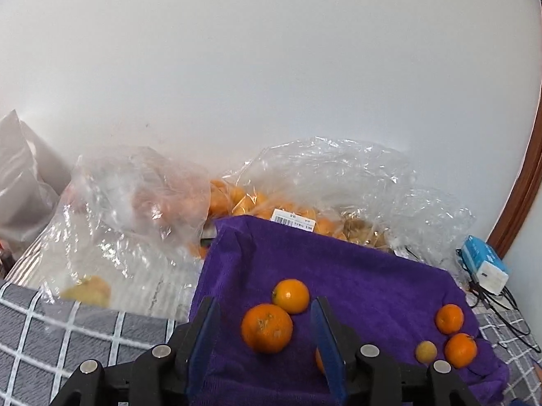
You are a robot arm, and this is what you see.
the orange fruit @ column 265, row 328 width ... 1.6 in
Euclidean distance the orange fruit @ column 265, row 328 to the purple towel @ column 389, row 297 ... 7.6 in
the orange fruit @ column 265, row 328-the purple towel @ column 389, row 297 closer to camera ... the orange fruit
